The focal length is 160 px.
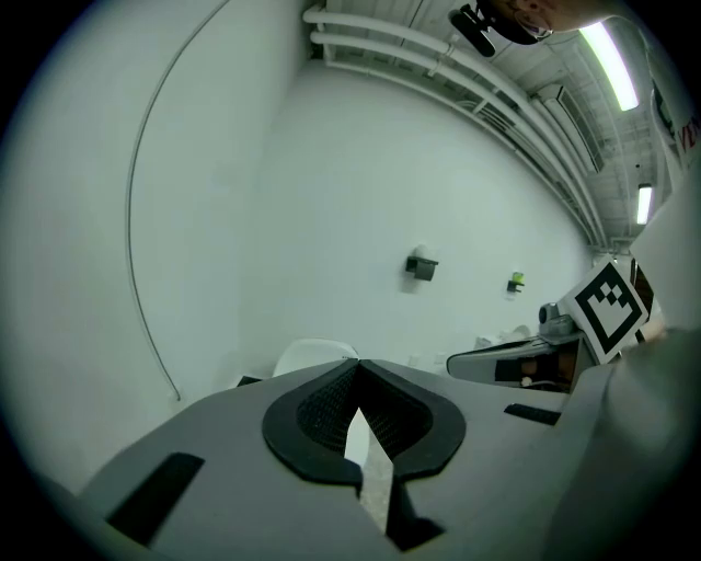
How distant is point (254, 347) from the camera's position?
0.969 metres

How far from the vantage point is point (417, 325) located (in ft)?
3.666

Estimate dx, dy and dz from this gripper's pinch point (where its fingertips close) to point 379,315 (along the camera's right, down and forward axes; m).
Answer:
(0.153, 0.186, 0.952)

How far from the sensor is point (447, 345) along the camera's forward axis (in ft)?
3.903

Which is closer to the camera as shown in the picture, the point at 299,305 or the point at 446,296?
the point at 299,305

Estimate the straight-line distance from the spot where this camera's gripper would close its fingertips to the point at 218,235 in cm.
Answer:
83.9

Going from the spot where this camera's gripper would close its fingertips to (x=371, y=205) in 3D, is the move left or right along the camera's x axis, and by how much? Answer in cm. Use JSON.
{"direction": "right", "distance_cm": 9.5}

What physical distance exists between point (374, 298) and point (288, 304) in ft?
1.745

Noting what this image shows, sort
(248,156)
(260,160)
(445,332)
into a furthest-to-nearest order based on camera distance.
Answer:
1. (445,332)
2. (260,160)
3. (248,156)

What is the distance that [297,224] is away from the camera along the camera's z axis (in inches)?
35.68

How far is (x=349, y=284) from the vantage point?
1006mm

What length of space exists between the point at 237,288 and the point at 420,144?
1540mm

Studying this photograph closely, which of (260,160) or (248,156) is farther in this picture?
(260,160)

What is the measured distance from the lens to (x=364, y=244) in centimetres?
98.4

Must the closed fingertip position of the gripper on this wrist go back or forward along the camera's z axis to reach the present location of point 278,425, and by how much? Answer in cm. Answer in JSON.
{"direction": "back", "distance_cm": 6.7}

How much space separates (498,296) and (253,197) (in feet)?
6.717

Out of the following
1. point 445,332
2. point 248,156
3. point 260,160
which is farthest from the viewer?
point 445,332

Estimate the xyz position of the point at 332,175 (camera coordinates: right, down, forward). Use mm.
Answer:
(-134, -612, 893)

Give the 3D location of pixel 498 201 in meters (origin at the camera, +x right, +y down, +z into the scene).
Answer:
(1.249, -0.672, 1.092)

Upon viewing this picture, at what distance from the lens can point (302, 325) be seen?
39.30 inches

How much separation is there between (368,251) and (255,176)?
831mm

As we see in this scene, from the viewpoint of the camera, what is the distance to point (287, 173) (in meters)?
0.851

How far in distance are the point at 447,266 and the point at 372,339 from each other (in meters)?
0.728

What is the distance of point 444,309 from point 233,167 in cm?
153.6

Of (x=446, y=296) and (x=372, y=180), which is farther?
(x=446, y=296)

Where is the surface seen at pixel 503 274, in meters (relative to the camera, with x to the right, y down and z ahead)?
(1.333, -0.035, 1.198)

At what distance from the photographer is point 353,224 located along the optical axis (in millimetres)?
955
